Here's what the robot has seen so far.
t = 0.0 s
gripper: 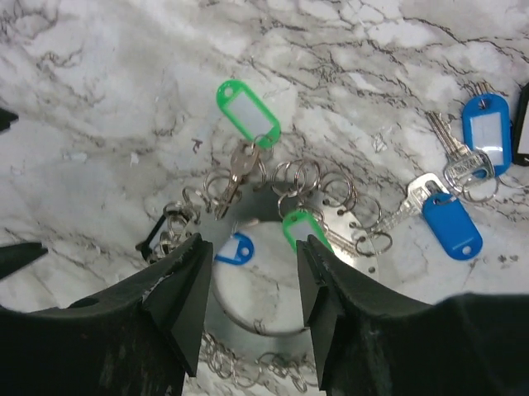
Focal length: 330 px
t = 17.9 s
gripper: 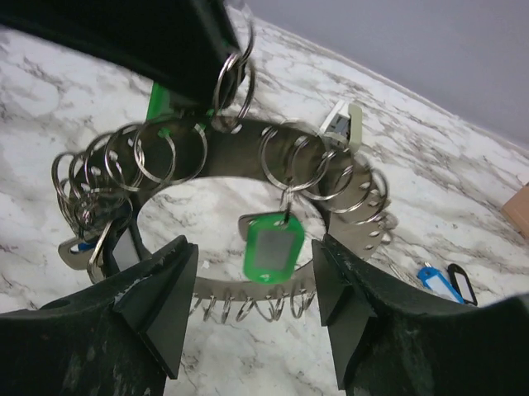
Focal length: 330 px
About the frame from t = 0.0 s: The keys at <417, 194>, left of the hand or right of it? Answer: right
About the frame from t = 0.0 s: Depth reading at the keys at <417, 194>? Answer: about 19.9 centimetres
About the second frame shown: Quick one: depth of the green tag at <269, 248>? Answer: about 12.7 centimetres
